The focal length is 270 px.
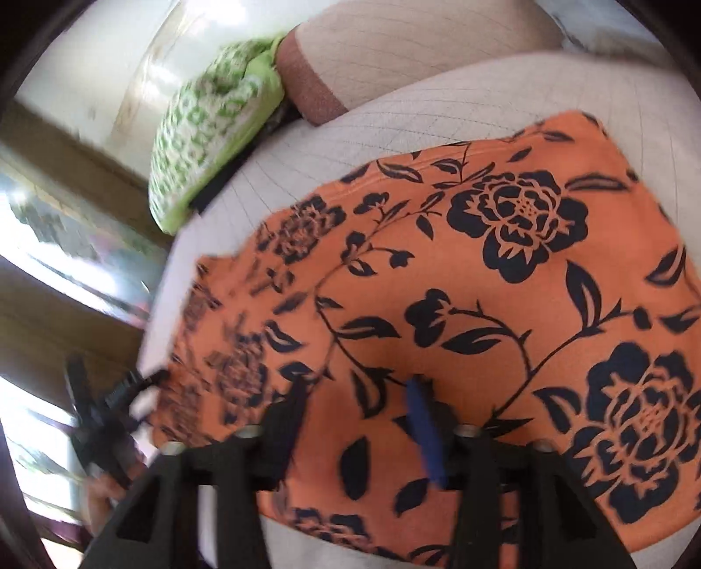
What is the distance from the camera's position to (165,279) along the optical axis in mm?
606

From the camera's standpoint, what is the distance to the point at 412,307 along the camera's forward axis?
133 mm

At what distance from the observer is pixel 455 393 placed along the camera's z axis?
105 mm

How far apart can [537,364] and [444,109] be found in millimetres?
282

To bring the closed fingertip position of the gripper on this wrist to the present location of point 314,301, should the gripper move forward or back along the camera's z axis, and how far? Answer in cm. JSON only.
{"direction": "forward", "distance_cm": 3.8}

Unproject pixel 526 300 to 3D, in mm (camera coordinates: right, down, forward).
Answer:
(75, -3, 101)

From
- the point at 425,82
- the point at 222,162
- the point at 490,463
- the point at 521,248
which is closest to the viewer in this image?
the point at 490,463

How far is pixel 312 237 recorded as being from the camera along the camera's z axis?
0.207m

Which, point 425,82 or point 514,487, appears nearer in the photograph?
point 514,487

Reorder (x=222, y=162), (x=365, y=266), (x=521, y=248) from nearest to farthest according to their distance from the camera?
1. (x=521, y=248)
2. (x=365, y=266)
3. (x=222, y=162)

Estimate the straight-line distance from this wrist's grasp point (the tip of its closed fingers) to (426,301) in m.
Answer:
0.052

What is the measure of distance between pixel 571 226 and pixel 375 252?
0.113 m

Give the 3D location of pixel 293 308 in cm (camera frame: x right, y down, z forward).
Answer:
(-4.1, 0.0, 17.5)

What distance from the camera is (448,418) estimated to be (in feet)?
0.277

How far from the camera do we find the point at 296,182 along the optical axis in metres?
0.338

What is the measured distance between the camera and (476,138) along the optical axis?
0.186 meters

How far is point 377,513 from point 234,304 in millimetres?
207

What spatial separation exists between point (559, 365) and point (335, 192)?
0.208 meters

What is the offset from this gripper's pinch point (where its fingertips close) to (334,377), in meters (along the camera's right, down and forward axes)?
(-0.012, 0.000, 0.010)

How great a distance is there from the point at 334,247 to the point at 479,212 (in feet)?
0.330

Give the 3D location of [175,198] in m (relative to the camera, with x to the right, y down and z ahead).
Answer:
(-0.423, -0.258, 0.490)

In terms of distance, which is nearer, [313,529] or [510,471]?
[510,471]

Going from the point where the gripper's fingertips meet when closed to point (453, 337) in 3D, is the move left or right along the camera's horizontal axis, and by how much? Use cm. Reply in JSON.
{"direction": "right", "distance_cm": 4.3}

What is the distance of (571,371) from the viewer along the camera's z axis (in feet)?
0.258

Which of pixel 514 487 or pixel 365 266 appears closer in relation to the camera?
pixel 514 487

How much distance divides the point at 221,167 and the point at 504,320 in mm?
591

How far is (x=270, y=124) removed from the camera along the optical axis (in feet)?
1.515
